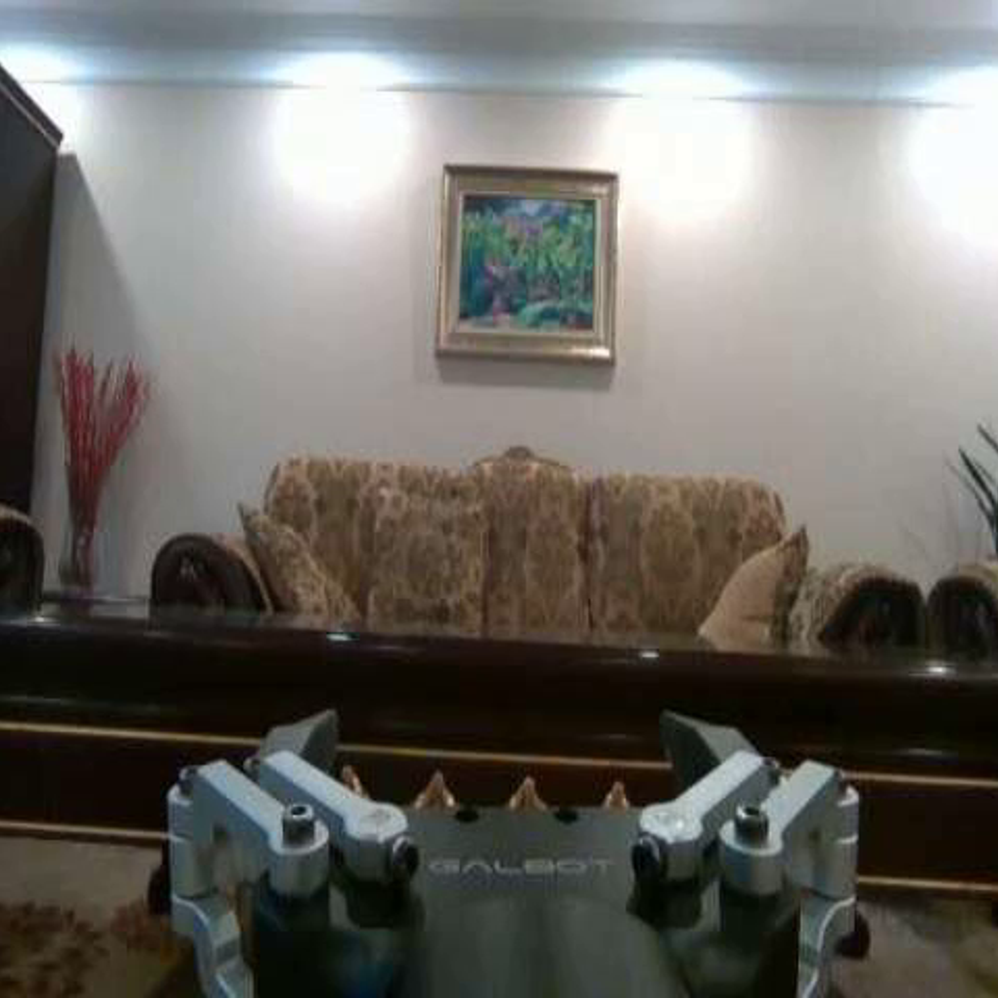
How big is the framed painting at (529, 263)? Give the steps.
Actual size ≈ 76.7 cm
Edges: (442, 260), (614, 267)
Size in pixels = √((614 - 442)² + (267 - 260)²) = 172 px
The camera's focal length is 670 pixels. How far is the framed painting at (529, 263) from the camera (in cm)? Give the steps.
Distance = focal length × actual size / size in pixels = 670 × 76.7 / 172 = 298.8 cm
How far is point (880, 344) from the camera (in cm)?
293.3
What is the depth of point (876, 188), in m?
3.002
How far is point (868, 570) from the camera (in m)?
1.925
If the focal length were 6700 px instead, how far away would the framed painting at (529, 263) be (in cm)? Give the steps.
Distance = focal length × actual size / size in pixels = 6700 × 76.7 / 172 = 2987.7 cm
